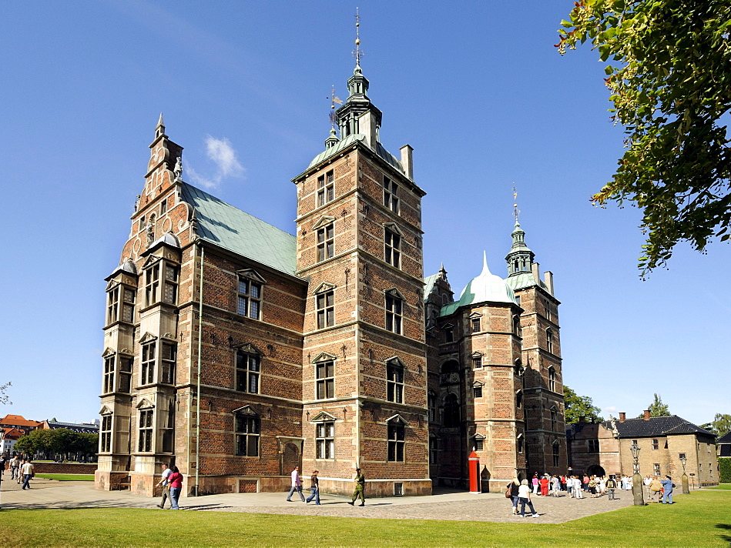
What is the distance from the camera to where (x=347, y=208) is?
106ft

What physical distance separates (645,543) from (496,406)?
1049 inches

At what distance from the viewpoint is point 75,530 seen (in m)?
13.4

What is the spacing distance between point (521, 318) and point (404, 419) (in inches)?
900

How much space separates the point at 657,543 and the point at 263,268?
2211 cm

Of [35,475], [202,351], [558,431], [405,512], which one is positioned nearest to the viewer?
[405,512]

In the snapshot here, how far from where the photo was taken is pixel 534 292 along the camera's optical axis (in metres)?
51.2

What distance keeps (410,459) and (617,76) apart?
2572 cm

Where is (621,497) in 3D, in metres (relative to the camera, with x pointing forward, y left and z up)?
(35.85, -16.08, -14.08)

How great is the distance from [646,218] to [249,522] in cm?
1269

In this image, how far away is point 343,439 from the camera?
95.0ft

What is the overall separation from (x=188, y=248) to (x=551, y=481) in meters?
29.8

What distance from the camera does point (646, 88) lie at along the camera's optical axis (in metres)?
10.2

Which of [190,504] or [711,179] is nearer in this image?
[711,179]

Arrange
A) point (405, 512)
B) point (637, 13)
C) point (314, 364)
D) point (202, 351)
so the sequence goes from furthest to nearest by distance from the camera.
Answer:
1. point (314, 364)
2. point (202, 351)
3. point (405, 512)
4. point (637, 13)

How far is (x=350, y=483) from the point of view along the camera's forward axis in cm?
2779

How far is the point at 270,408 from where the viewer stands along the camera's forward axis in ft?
96.9

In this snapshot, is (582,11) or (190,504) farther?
(190,504)

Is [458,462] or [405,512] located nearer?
[405,512]

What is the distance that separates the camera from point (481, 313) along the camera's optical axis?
42842 millimetres

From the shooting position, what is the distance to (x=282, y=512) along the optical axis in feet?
63.3

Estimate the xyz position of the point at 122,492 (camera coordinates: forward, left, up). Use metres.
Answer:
(26.17, 11.24, -10.12)

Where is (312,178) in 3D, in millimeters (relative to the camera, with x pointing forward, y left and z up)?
(35405, 3325, 5987)
